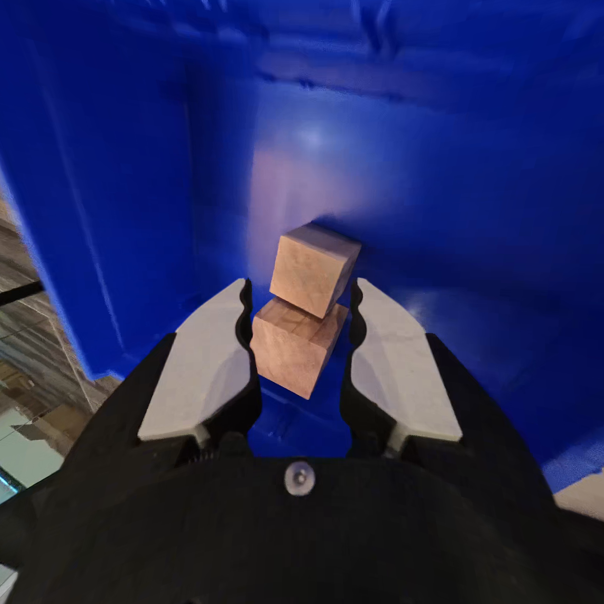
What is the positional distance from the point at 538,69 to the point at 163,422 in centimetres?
14.8

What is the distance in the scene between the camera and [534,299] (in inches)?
5.48

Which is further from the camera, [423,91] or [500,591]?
[423,91]

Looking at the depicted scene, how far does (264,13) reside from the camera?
77 mm

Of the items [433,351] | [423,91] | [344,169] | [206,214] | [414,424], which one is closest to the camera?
[414,424]

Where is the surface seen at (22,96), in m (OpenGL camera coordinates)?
(-0.118, 0.086, -0.107)

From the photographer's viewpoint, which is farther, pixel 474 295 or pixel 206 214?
pixel 206 214

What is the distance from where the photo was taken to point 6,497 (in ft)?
11.643

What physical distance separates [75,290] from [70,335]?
0.106 ft

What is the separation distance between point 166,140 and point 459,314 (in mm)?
220

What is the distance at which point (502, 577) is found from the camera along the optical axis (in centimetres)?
3.8

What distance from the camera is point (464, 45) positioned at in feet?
0.233

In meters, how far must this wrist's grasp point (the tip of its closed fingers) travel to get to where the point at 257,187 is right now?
0.082

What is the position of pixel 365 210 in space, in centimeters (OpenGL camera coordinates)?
(3.8, 5.6, -15.4)

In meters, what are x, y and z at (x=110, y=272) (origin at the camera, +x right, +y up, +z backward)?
(-0.126, 0.020, -0.167)

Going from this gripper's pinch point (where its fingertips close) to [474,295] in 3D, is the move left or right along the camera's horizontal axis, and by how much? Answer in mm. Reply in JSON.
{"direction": "right", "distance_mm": 103}

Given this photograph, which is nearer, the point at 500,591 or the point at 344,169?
the point at 500,591

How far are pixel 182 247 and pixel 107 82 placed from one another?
0.107m

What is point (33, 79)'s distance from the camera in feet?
0.351

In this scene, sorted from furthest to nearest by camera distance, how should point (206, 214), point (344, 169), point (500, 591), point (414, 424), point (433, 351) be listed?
point (206, 214)
point (344, 169)
point (433, 351)
point (414, 424)
point (500, 591)

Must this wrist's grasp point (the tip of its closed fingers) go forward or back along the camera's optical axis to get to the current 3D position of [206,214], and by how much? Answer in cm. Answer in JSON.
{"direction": "forward", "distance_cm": 5.9}

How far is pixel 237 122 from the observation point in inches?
6.35

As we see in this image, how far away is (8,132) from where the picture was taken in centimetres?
10.7

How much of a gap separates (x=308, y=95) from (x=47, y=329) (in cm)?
346.9

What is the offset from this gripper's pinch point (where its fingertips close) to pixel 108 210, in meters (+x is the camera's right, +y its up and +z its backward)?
(-0.116, 0.044, -0.009)

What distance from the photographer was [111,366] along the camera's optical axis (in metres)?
0.192

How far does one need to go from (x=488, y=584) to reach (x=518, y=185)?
0.489 feet
